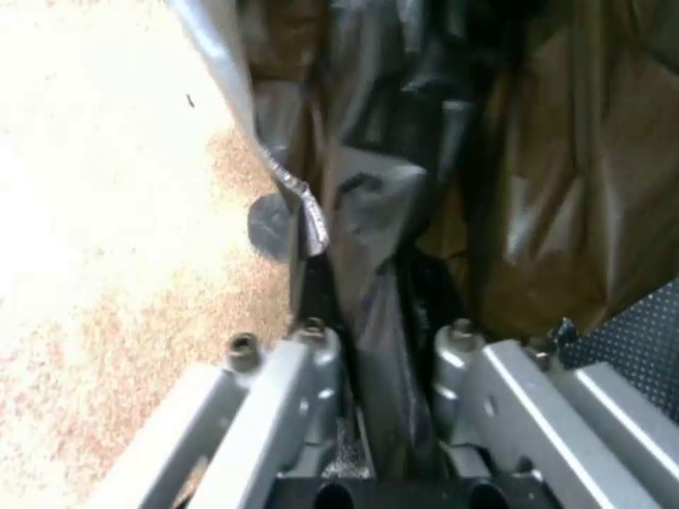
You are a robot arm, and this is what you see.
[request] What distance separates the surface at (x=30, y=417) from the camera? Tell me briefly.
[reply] Roughly 10.5 inches from the viewpoint.
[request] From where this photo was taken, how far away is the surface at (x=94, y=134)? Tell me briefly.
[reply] Its depth is about 13.0 inches.
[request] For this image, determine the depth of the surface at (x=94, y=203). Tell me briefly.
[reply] Around 12.4 inches.
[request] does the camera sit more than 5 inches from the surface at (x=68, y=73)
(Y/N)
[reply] Y
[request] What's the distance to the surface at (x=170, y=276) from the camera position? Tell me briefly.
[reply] I'd say 12.4 inches.
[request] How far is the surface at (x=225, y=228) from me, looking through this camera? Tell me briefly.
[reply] 13.3 inches or so.
